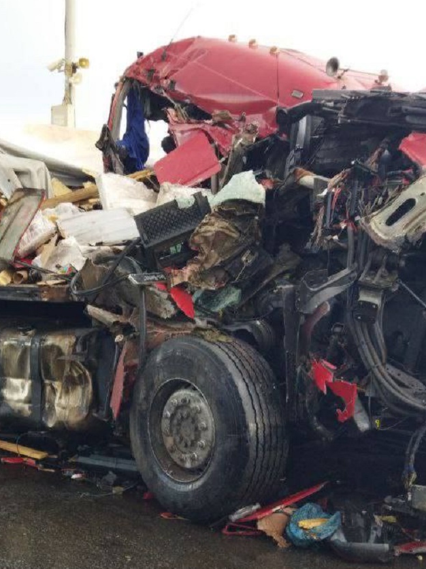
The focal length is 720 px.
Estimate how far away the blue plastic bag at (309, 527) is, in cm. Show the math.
Opposite edges: (286, 525), (341, 525)
Physical size ≈ 29.8 cm
Size in the image = 341 - 286 = 55 px
Distance from the camera = focal length * physical size / size in the image = 720 * 29.8 / 55 = 390.1 cm
